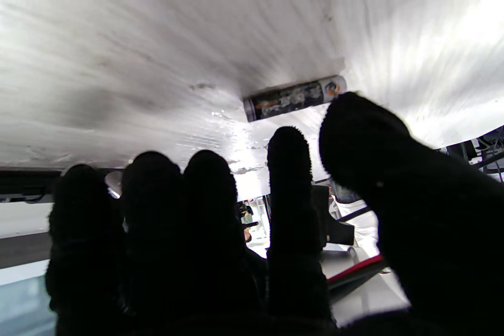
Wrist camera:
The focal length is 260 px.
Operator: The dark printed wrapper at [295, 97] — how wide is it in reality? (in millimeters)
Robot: roughly 10 millimeters
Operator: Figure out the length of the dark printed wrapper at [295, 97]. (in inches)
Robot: roughly 1.7 inches
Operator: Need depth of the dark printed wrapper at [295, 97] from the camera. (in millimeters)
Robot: roughly 103 millimeters
